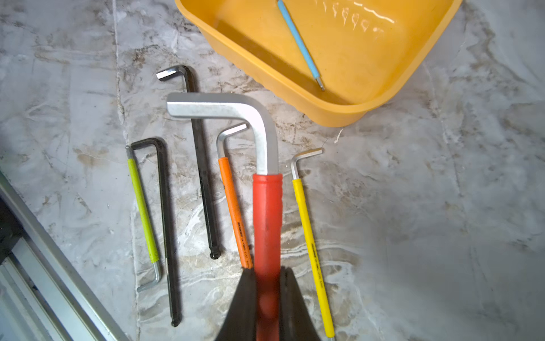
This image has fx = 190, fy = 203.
the spot at pixel column 258, row 237 depth estimate: 8.4 cm
sensor-to-spot at pixel column 75, row 283 distance: 23.2 cm
the spot at pixel column 232, row 326 → the spot at pixel column 75, row 283 length: 29.3 cm
